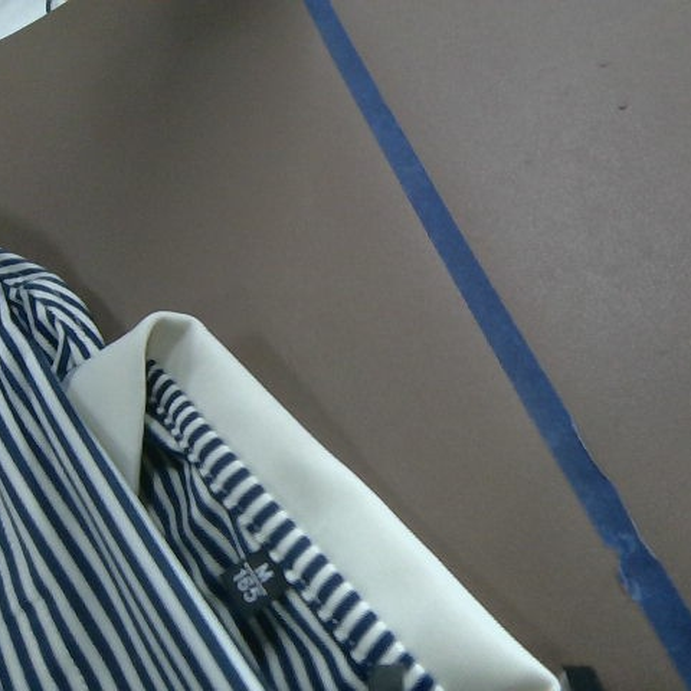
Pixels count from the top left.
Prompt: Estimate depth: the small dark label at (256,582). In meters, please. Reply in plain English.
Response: The depth is 0.17 meters.

